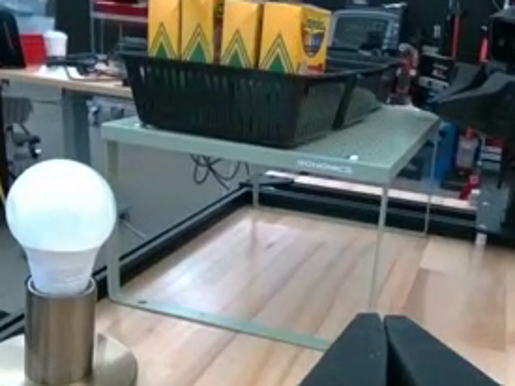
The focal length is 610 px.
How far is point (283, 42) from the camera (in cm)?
41.3
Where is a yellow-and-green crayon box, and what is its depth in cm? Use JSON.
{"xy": [242, 10], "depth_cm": 41.7}
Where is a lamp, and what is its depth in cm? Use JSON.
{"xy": [55, 375], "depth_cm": 36.3}
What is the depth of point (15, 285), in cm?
232.0
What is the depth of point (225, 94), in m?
0.429
